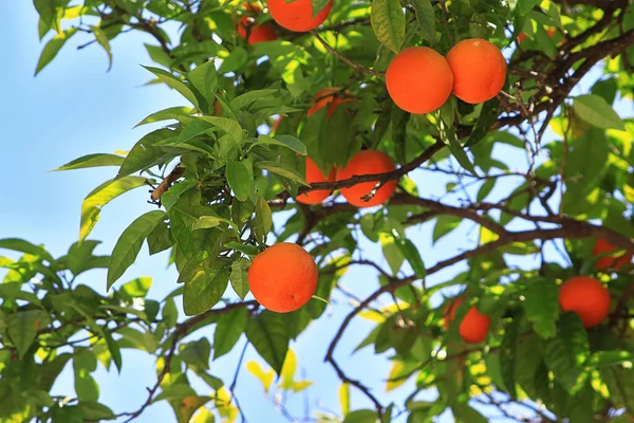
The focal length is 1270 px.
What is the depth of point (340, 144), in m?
1.586
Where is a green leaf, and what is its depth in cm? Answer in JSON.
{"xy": [569, 352], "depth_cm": 171.9}
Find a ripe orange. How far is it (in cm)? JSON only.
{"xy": [283, 277], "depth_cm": 121.5}
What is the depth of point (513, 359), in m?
1.803
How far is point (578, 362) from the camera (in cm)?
170.4
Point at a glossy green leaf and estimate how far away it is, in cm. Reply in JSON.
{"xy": [131, 243], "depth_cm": 130.3}
